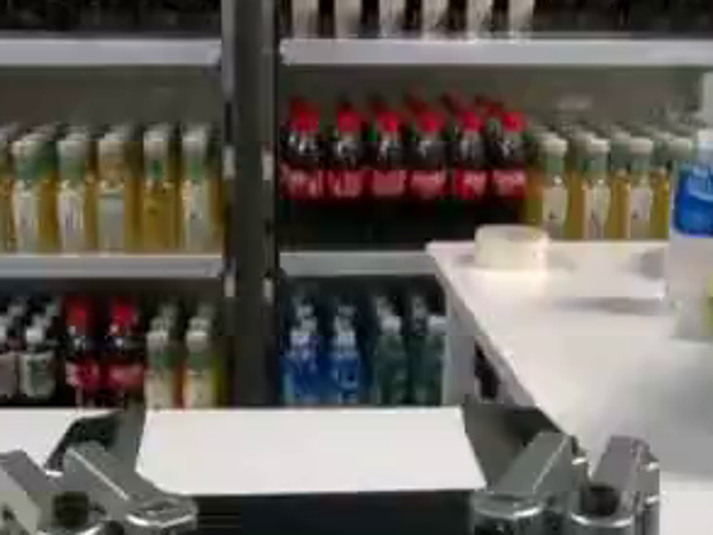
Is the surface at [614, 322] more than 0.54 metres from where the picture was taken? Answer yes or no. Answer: Yes.
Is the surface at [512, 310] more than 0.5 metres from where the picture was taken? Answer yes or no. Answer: Yes.
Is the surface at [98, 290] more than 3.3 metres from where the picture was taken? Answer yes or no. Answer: No.
